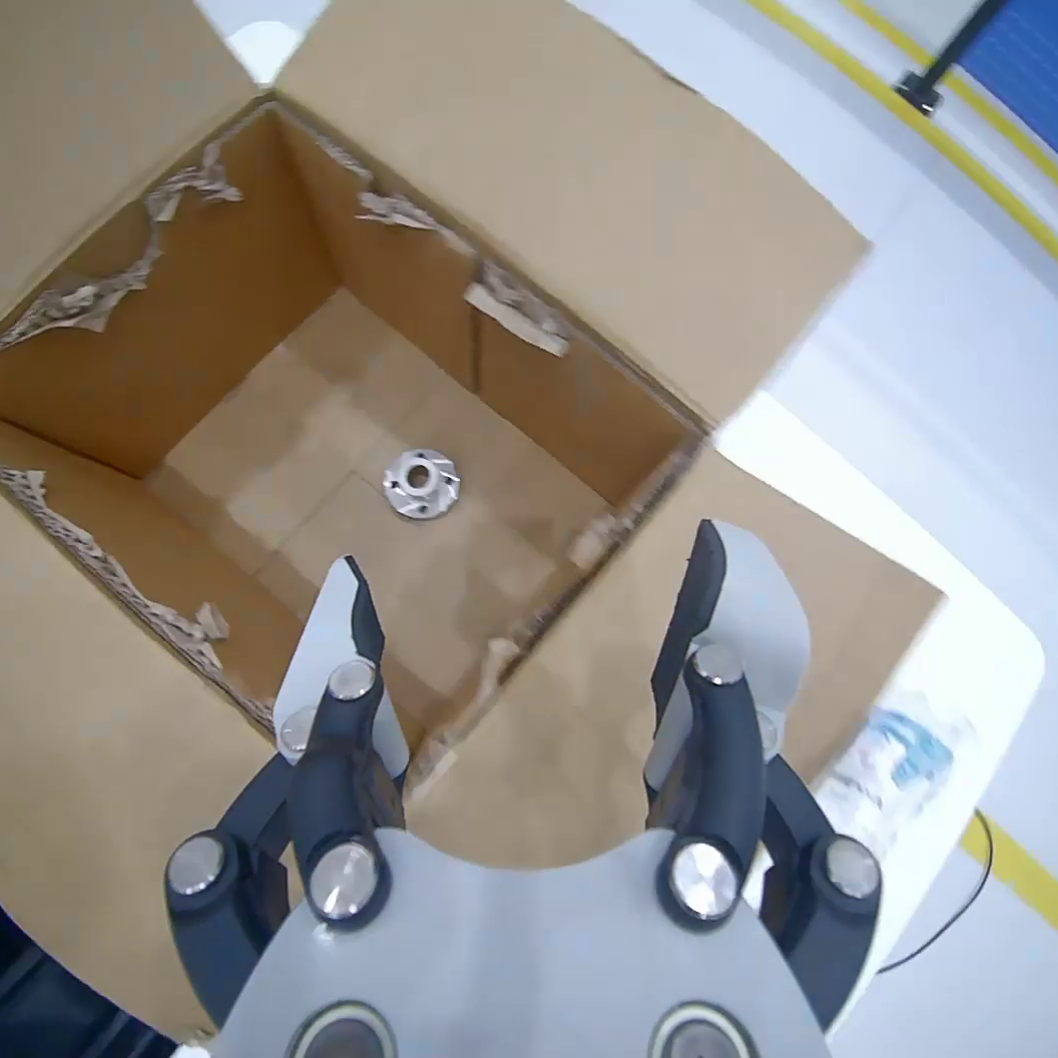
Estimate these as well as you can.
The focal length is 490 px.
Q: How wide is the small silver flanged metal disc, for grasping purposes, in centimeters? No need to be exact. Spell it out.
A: Six centimetres
